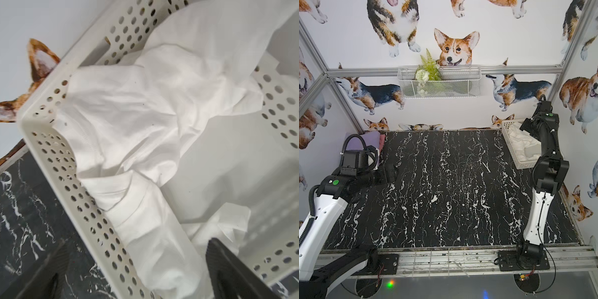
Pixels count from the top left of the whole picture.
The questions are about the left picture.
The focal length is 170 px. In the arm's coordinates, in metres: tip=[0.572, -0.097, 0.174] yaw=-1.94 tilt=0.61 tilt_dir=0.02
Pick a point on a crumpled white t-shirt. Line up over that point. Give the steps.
Crumpled white t-shirt: pixel (139, 116)
Spot straight below the gripper: (163, 203)
Gap right in the picture: about -0.029 m
Gap up in the picture: about 0.103 m
Picture right, in the arm's axes = (cos(yaw), sin(yaw)) = (cos(-1.94), sin(-1.94)) = (-0.361, -0.933)
Picture up, in the arm's axes = (-sin(yaw), cos(yaw)) = (0.933, -0.361)
Move = gap right * picture right + gap up * picture up = -0.029 * (-0.361, -0.933) + 0.103 * (0.933, -0.361) = (0.107, -0.010) m
New position = tip + move = (0.572, -0.097) + (0.107, -0.010) = (0.679, -0.107) m
Distance to move = sqrt(0.107^2 + (-0.010)^2) = 0.107 m
Lined up before moving (within 0.02 m)? 0.107 >= 0.02, so no
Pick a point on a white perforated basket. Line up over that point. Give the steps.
White perforated basket: pixel (65, 160)
Spot straight below the gripper: (163, 203)
Gap right in the picture: about -0.141 m
Gap up in the picture: about 0.052 m
Picture right, in the arm's axes = (cos(yaw), sin(yaw)) = (cos(-1.94), sin(-1.94)) = (-0.361, -0.933)
Picture up, in the arm's axes = (-sin(yaw), cos(yaw)) = (0.933, -0.361)
Move = gap right * picture right + gap up * picture up = -0.141 * (-0.361, -0.933) + 0.052 * (0.933, -0.361) = (0.099, 0.113) m
New position = tip + move = (0.572, -0.097) + (0.099, 0.113) = (0.671, 0.016) m
Distance to move = sqrt(0.099^2 + 0.113^2) = 0.150 m
Lined up before moving (within 0.02 m)? 0.150 >= 0.02, so no
